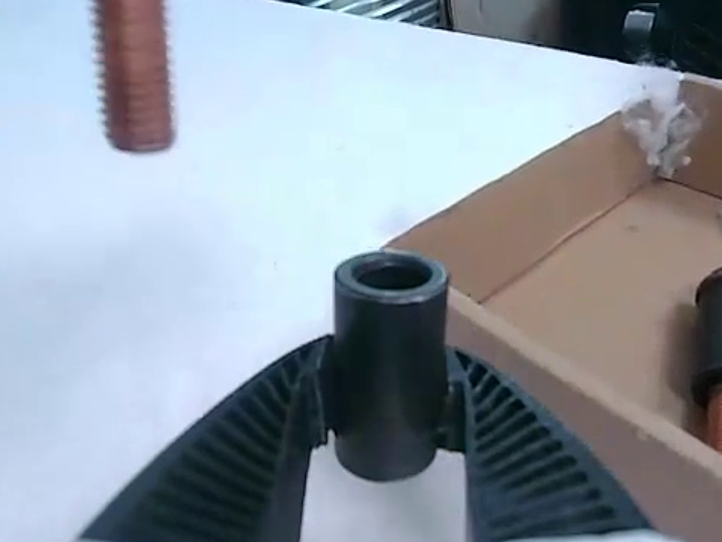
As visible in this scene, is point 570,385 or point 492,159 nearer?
point 570,385

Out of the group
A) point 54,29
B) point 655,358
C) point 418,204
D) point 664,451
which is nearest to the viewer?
point 664,451

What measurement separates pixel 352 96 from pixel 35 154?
15.1 centimetres

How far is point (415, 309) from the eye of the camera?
108 mm

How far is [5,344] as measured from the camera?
221mm

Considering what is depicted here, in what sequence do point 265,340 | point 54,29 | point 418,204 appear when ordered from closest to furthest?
point 265,340 → point 418,204 → point 54,29

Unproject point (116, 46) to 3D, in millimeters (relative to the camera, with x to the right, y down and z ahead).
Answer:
(-30, -28, 88)

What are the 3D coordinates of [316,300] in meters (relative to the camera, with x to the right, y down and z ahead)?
(-0.015, 0.010, 0.228)

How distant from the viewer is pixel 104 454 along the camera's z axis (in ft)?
0.60

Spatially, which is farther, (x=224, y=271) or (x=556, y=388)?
(x=224, y=271)

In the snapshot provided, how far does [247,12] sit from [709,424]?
0.41m

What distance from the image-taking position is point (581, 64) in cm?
36.0

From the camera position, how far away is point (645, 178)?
0.749ft

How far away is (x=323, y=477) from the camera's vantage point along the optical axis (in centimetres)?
17.2

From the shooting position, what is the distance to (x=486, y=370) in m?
0.12

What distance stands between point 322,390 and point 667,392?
0.10m

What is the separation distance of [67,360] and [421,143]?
168 mm

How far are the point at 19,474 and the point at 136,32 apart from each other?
5.31 inches

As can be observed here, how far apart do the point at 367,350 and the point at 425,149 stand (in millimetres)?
202

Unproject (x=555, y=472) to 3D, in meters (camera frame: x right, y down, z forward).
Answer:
(0.026, 0.027, 0.092)

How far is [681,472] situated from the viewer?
114mm

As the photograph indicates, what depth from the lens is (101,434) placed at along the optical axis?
0.619 feet
